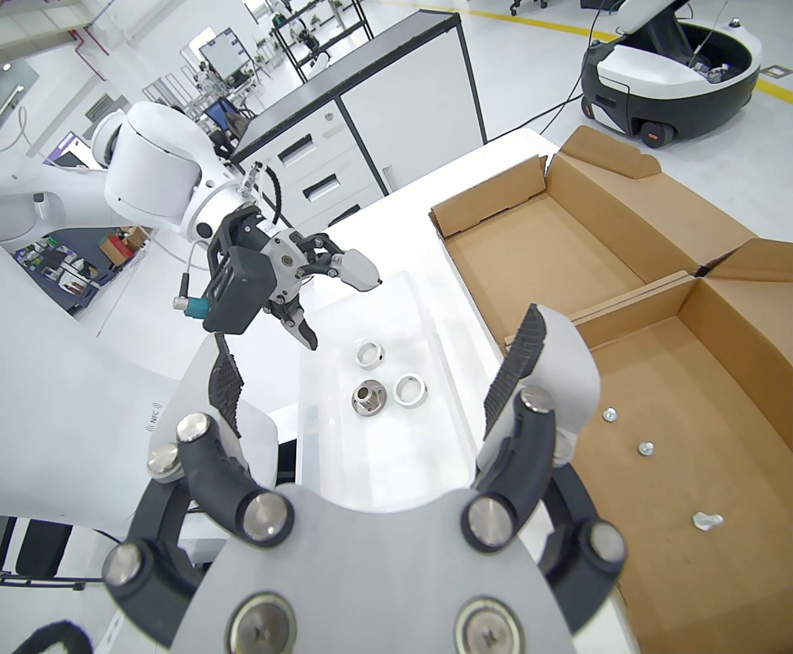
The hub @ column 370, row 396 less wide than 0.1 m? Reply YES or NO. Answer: YES.
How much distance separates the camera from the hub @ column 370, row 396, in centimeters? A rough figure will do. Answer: Relative to the camera, the hub @ column 370, row 396 sits at a depth of 43 cm.
